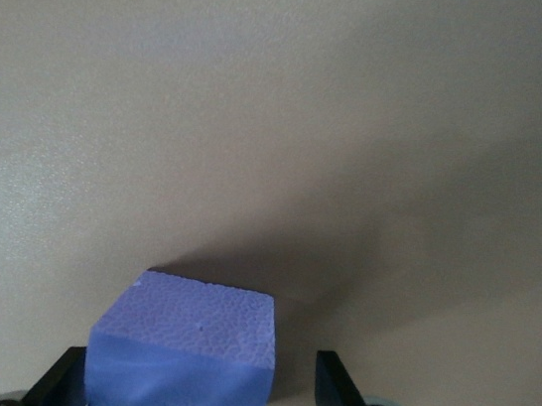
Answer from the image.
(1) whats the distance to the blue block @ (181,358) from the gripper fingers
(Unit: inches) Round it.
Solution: 2 inches
